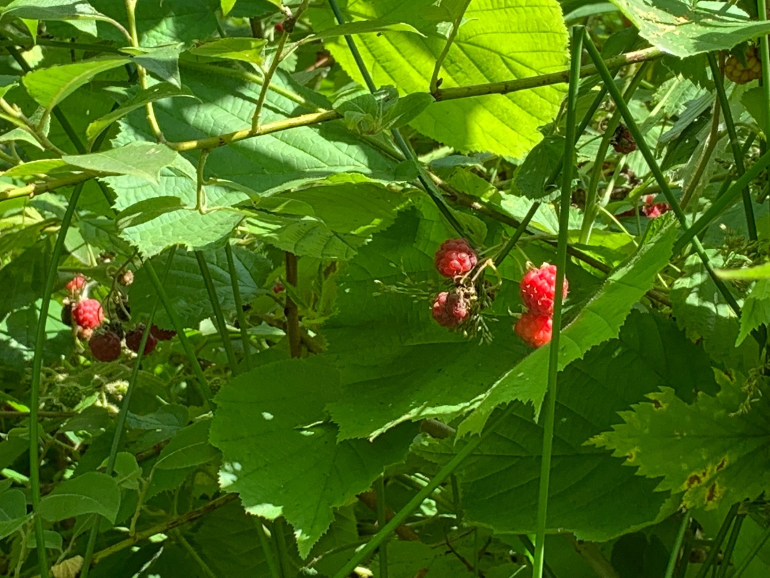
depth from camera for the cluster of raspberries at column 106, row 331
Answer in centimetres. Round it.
61cm

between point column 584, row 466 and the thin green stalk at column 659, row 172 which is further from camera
point column 584, row 466

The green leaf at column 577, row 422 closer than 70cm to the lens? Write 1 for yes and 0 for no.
1

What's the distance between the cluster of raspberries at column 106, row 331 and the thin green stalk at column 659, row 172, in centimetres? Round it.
29cm

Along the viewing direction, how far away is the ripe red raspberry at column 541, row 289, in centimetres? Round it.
44cm

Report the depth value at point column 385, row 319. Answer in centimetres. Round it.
49cm

